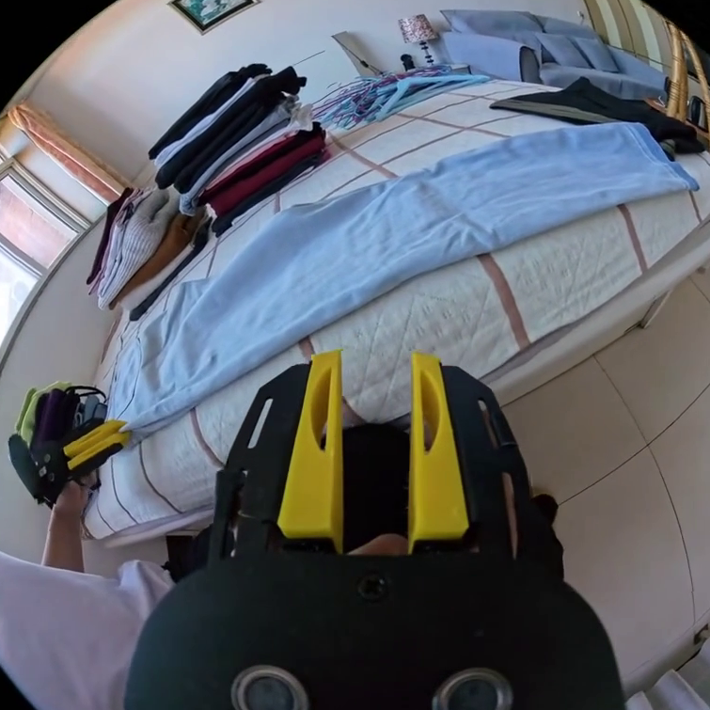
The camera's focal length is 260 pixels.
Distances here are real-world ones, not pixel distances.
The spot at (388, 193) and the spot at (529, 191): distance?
around 16.7cm
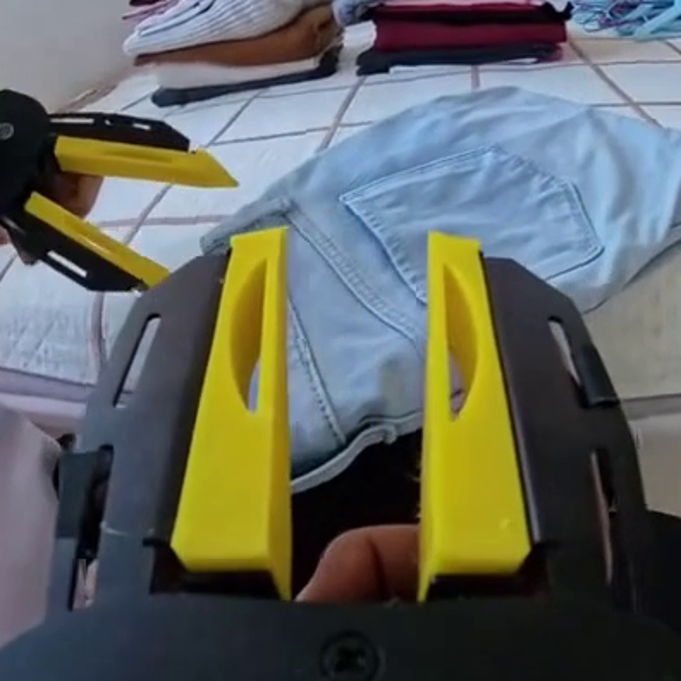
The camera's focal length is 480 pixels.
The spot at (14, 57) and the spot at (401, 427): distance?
around 171.1cm
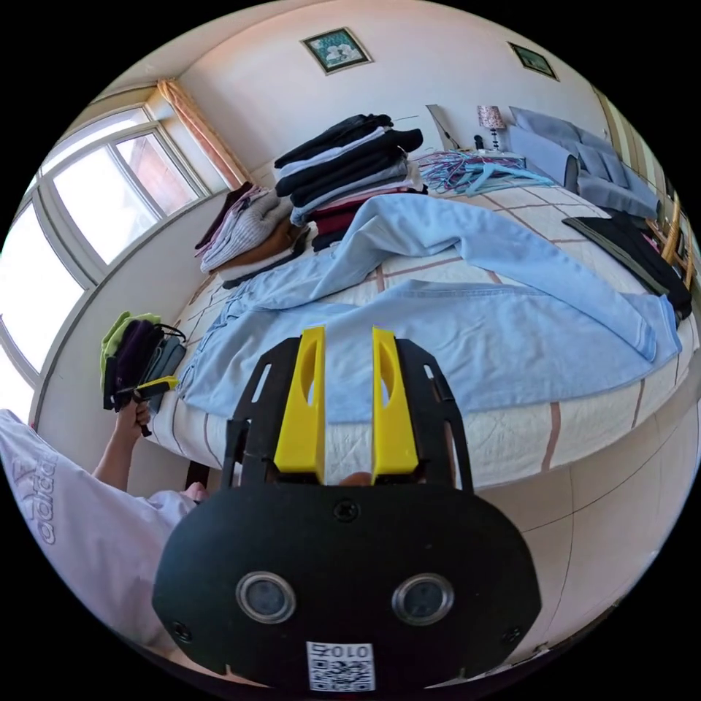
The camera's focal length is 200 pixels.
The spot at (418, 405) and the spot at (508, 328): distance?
around 22.6cm
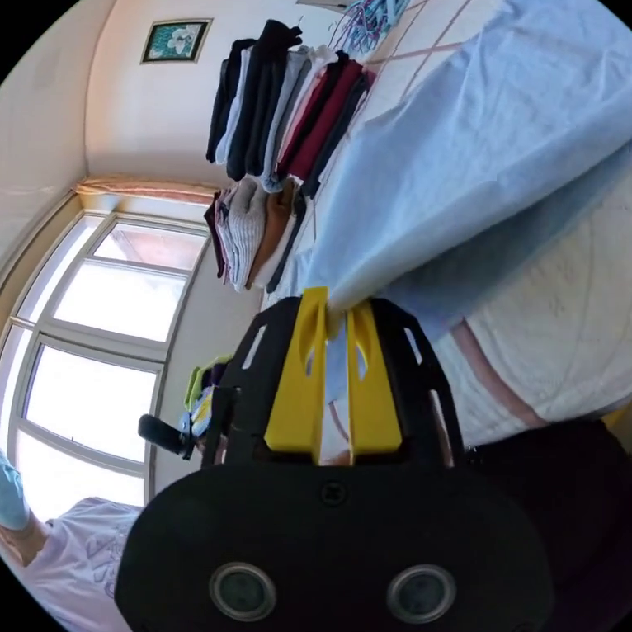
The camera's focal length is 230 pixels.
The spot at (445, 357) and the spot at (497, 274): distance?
around 6.5cm
